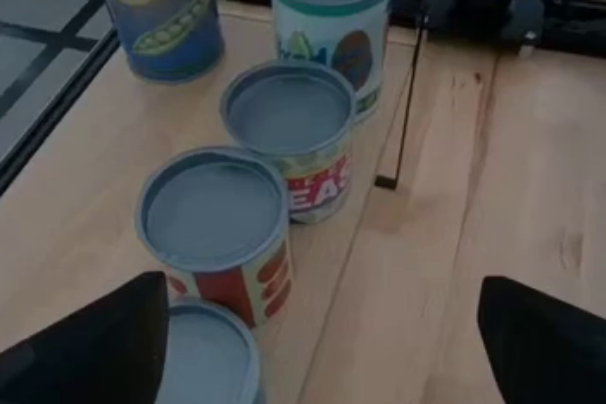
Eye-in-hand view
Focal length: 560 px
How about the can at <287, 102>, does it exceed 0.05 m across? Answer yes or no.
yes

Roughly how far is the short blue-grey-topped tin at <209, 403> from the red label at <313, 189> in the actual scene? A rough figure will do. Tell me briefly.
Best guess: 0.11 m.

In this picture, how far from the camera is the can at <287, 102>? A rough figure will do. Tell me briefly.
Around 0.27 m.

